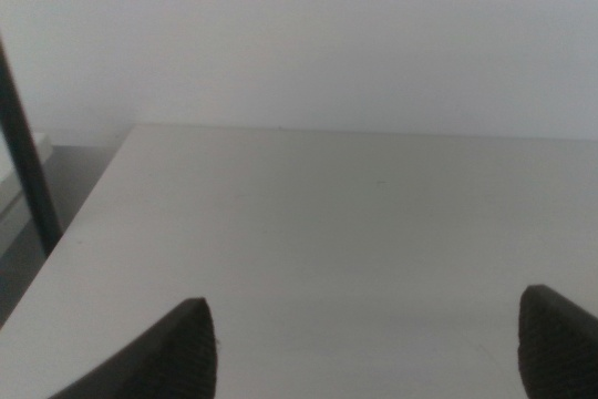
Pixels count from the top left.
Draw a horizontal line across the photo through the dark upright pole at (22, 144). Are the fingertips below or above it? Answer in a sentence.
The fingertips appear below the dark upright pole at (22, 144) in the photo.

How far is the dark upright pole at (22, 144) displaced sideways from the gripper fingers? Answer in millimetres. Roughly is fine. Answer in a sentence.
The side-to-side move that centers the gripper on the dark upright pole at (22, 144) is 270mm to the left.

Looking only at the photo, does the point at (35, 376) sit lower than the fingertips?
Yes.

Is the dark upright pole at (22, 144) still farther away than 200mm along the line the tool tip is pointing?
Yes

